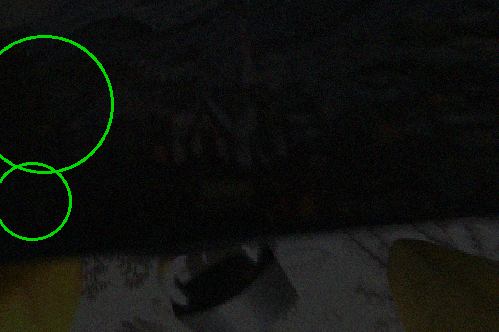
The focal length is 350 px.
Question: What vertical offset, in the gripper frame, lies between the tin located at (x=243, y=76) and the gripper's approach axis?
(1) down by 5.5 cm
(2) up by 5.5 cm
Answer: (2)

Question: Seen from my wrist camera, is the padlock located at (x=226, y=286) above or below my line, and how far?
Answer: down by 0.7 cm

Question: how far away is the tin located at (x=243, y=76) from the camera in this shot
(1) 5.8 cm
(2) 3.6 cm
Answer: (1)

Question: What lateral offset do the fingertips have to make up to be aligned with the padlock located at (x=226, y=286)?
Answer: left by 0.2 cm

